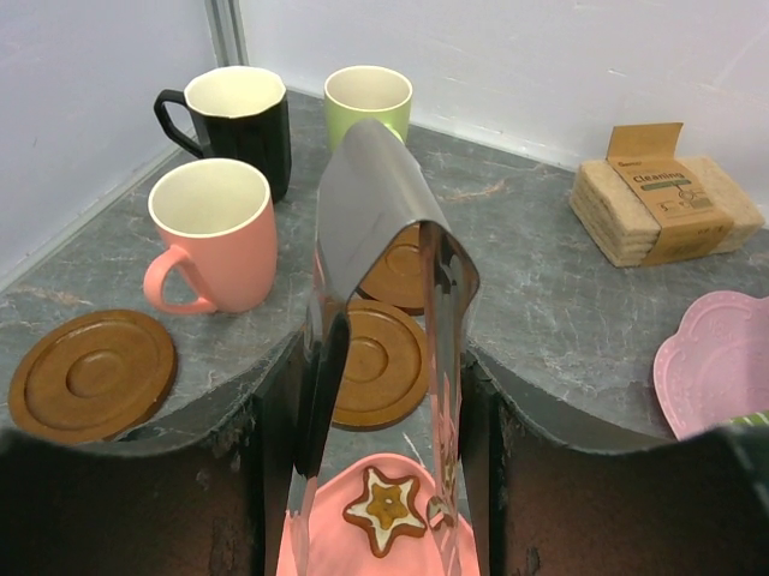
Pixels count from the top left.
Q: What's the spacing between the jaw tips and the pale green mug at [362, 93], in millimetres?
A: Close to 372 millimetres.
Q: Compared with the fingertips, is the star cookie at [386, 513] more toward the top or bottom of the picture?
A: The star cookie at [386, 513] is nearer the bottom of the picture than the fingertips.
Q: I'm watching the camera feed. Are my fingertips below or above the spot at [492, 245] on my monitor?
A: In the picture, the fingertips are below the spot at [492, 245].
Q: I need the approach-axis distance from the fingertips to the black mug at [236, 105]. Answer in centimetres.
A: Approximately 31.3 centimetres.
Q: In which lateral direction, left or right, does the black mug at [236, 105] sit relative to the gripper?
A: Left for the black mug at [236, 105].
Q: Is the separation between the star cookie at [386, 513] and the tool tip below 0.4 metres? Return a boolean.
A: True
